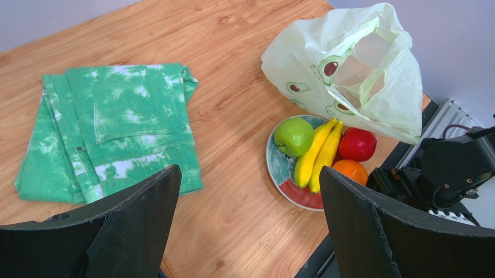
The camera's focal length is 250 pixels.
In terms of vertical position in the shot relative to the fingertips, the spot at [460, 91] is further up.
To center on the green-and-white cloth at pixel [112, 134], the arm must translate left.
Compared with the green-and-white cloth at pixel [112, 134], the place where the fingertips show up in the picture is lower.
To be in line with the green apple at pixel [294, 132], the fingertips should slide 85 millimetres right.
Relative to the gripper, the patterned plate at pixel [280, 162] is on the right.
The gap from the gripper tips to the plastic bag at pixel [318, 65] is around 240 millimetres.
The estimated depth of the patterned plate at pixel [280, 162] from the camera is 536 millimetres.
